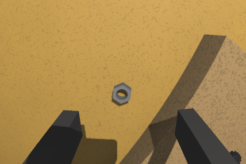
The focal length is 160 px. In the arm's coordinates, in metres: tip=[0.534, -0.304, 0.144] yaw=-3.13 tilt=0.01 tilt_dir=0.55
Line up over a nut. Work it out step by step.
Nut: at (122, 98)
Spot straight below the gripper: (128, 98)
Error right in the image ≈ -0.007 m
Error up in the image ≈ -0.002 m
Image right, in the arm's axes = (cos(yaw), sin(yaw)) = (cos(-3.13), sin(-3.13)) = (-1.000, -0.012)
Image up, in the arm's axes = (-sin(yaw), cos(yaw)) = (0.012, -1.000)
Move = error right * image right + error up * image up = -0.007 * (-1.000, -0.012) + (-0.002) * (0.012, -1.000) = (0.007, 0.002) m
New position = tip + move = (0.534, -0.304) + (0.007, 0.002) = (0.541, -0.302) m
Length of the move = sqrt(0.007^2 + 0.002^2) = 0.007 m
Lined up already (within 0.02 m)? 0.007 < 0.02, so yes
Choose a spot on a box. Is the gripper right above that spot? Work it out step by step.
Box: at (225, 108)
Spot straight below the gripper: (128, 98)
Error right in the image ≈ 0.097 m
Error up in the image ≈ -0.001 m
Image right, in the arm's axes = (cos(yaw), sin(yaw)) = (cos(-3.13), sin(-3.13)) = (-1.000, -0.012)
Image up, in the arm's axes = (-sin(yaw), cos(yaw)) = (0.012, -1.000)
Move = error right * image right + error up * image up = 0.097 * (-1.000, -0.012) + (-0.001) * (0.012, -1.000) = (-0.097, 0.000) m
New position = tip + move = (0.534, -0.304) + (-0.097, 0.000) = (0.437, -0.304) m
Length of the move = sqrt((-0.097)^2 + 0.000^2) = 0.097 m
Lined up (within 0.02 m)? 0.097 >= 0.02, so no
